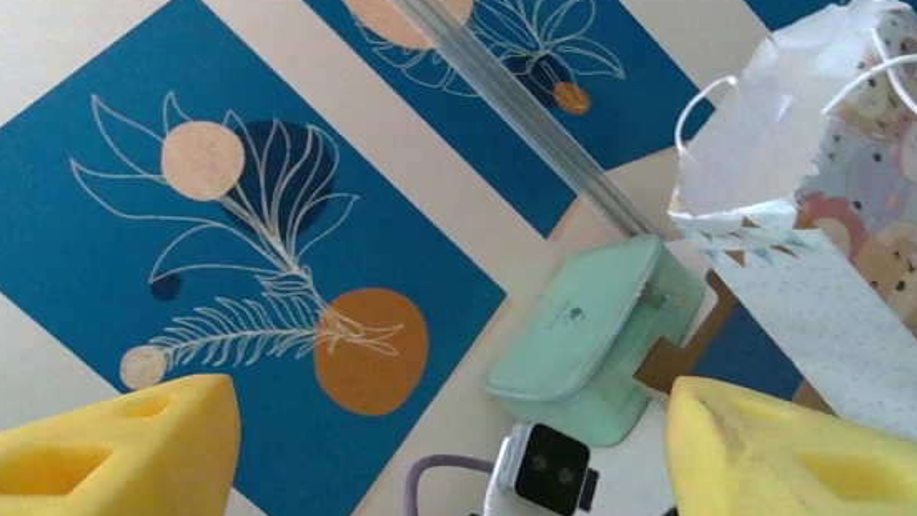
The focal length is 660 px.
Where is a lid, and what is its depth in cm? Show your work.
Pixel: (588, 300)
Opposite edges: (523, 399), (632, 238)
Apparent size = √((632 − 523)² + (399 − 238)²) = 194 px
True size ≈ 25.6 cm
Depth = focal length × true size / apparent size = 660 × 25.6 / 194 = 87.1 cm
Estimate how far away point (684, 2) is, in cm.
72.9
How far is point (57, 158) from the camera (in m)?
0.753
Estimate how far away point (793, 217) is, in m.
0.351
